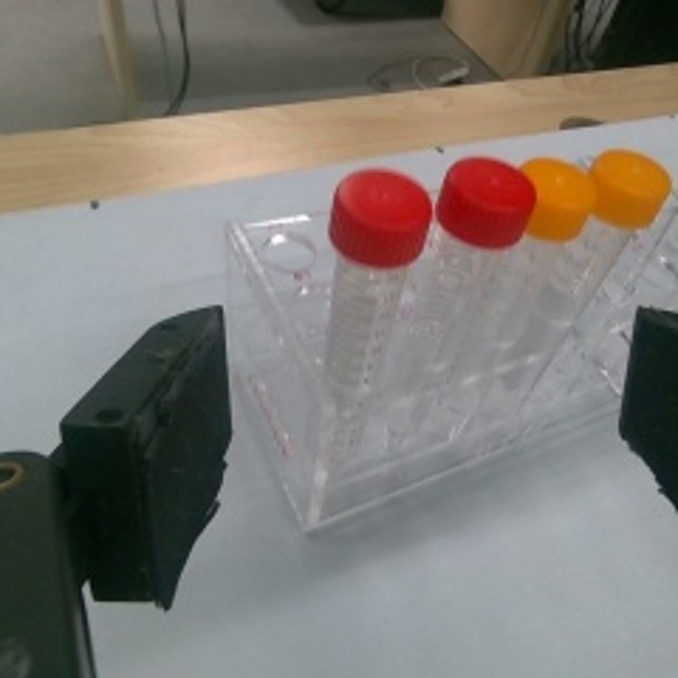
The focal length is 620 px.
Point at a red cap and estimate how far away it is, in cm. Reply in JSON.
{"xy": [379, 227], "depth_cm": 13.8}
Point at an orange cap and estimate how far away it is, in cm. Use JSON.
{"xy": [631, 182], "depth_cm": 15.3}
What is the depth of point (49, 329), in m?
0.250
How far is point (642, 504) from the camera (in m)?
0.234
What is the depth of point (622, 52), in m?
1.410
